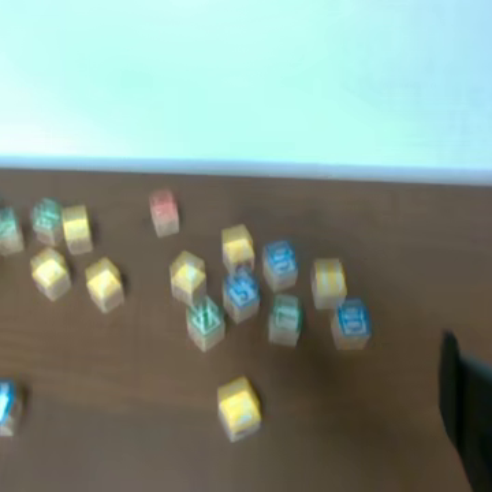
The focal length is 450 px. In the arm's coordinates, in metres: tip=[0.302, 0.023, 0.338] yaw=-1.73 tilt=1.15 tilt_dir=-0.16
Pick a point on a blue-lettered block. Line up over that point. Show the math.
Blue-lettered block: at (351, 325)
Where the gripper would land: below the image
Offset right in the image ≈ 0.154 m
Offset up in the image ≈ 0.208 m
Image right, in the arm's axes = (cos(yaw), sin(yaw)) = (cos(-1.73), sin(-1.73)) = (-0.159, -0.987)
Image up, in the arm's axes = (-sin(yaw), cos(yaw)) = (0.987, -0.159)
Move = offset right · image right + offset up · image up = 0.154 · (-0.159, -0.987) + 0.208 · (0.987, -0.159) = (0.181, -0.185) m
Goal = tip + move = (0.302, 0.023) + (0.181, -0.185) = (0.483, -0.162) m
Length of the move = √(0.181² + (-0.185)²) = 0.259 m
Already lined up (within 0.02 m)? 0.259 ≥ 0.02, so no
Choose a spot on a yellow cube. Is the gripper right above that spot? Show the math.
Yellow cube: at (103, 274)
Where the gripper would land: below the image
Offset right in the image ≈ -0.117 m
Offset up in the image ≈ 0.272 m
Image right, in the arm's axes = (cos(yaw), sin(yaw)) = (cos(-1.73), sin(-1.73)) = (-0.159, -0.987)
Image up, in the arm's axes = (-sin(yaw), cos(yaw)) = (0.987, -0.159)
Move = offset right · image right + offset up · image up = -0.117 · (-0.159, -0.987) + 0.272 · (0.987, -0.159) = (0.287, 0.072) m
Goal = tip + move = (0.302, 0.023) + (0.287, 0.072) = (0.589, 0.095) m
Length of the move = √(0.287² + 0.072²) = 0.296 m
Lined up (within 0.02 m)? 0.296 ≥ 0.02, so no
